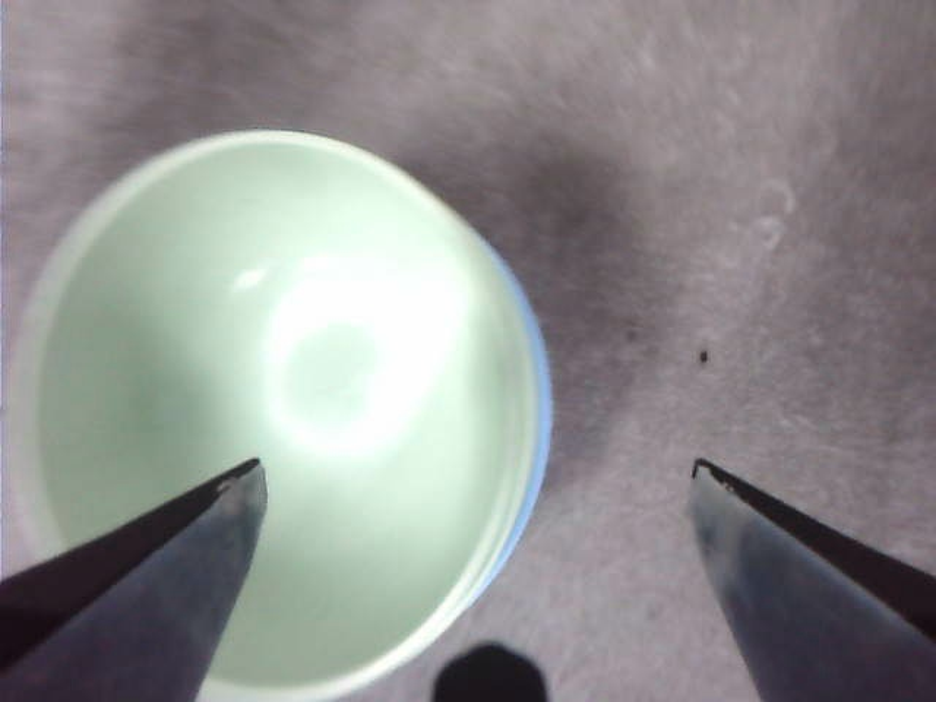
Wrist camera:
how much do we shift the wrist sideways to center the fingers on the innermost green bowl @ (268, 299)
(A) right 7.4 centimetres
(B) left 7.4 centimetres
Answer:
B
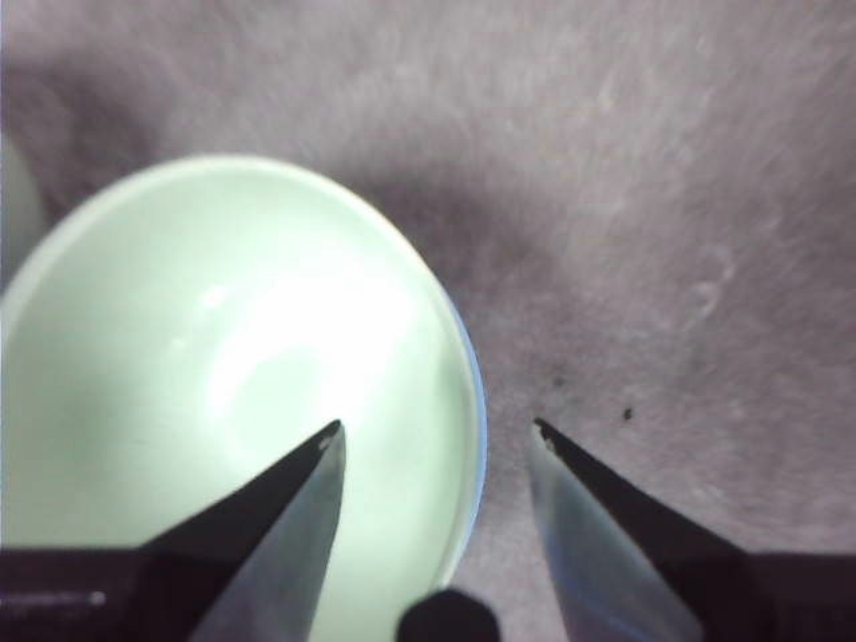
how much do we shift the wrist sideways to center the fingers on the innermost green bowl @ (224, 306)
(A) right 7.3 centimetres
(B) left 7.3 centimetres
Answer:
B
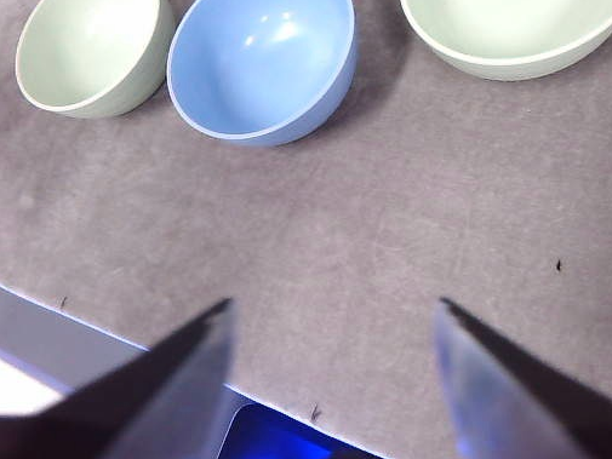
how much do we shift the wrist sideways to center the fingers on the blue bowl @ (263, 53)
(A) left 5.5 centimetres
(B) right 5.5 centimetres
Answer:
A
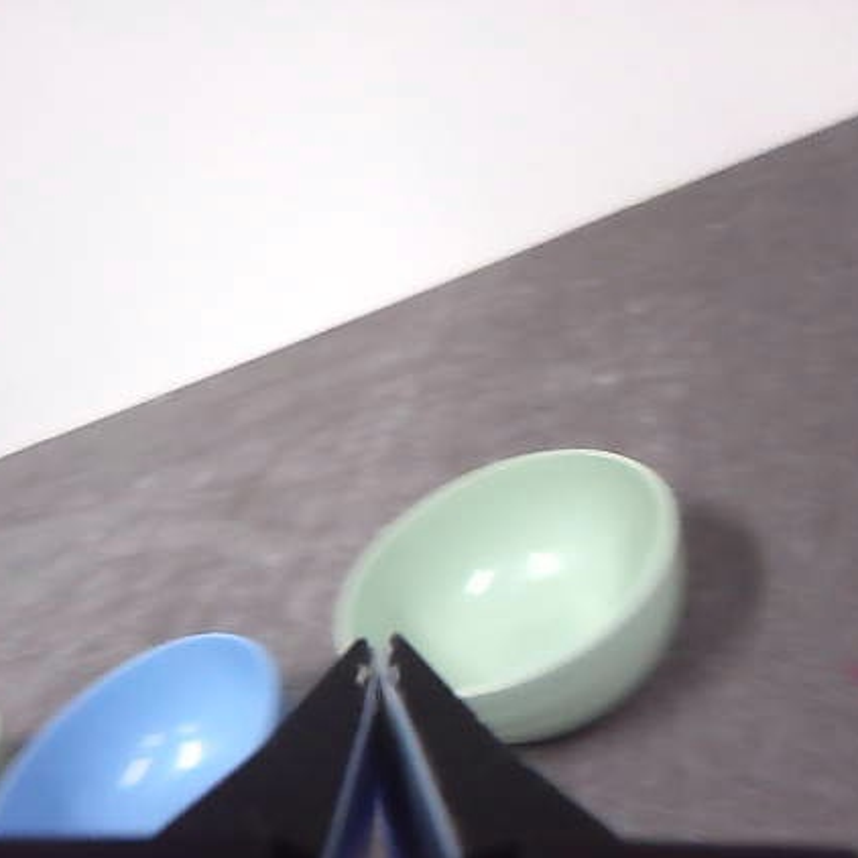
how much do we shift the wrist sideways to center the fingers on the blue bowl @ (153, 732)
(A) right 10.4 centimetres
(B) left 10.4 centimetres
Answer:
B
